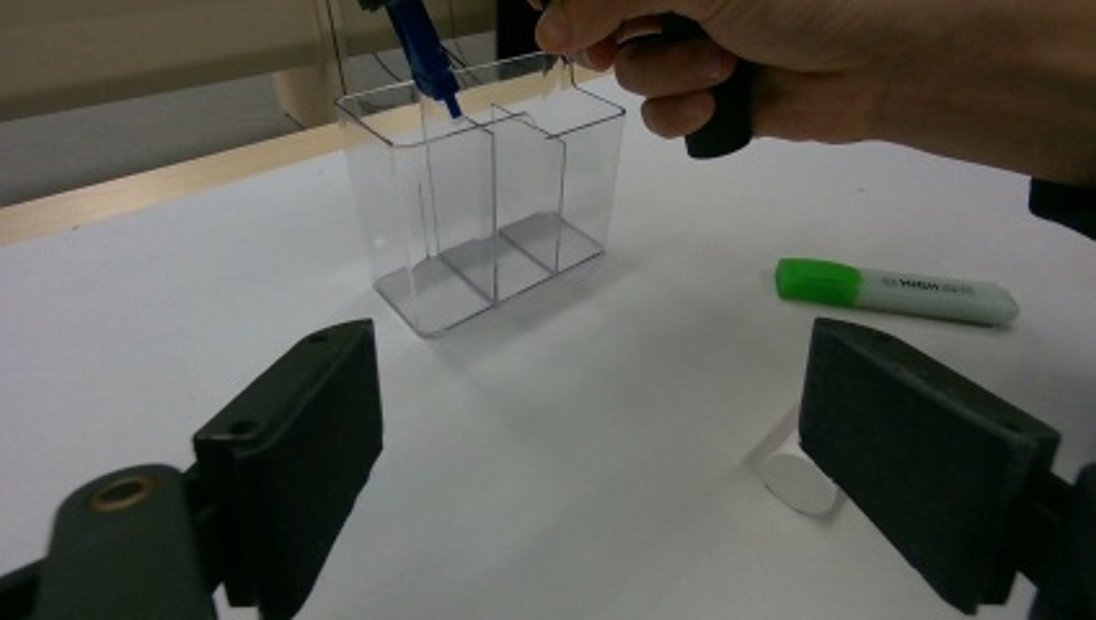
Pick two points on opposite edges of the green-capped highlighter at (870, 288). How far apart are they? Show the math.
True span: about 12.1 cm
Edge pixels: (777, 276), (1015, 309)
Span in the image = sqrt((1015 - 777)^2 + (309 - 276)^2) = 240 px
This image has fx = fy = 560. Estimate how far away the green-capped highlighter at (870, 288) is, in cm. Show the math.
Distance = focal length * true span / span in the image = 560 * 12.1 / 240 = 28.2 cm
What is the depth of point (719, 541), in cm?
20.2
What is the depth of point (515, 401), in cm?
24.7
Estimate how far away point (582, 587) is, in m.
0.188
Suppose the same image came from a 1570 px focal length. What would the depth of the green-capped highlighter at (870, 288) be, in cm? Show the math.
Distance = focal length * true span / span in the image = 1570 * 12.1 / 240 = 79.2 cm
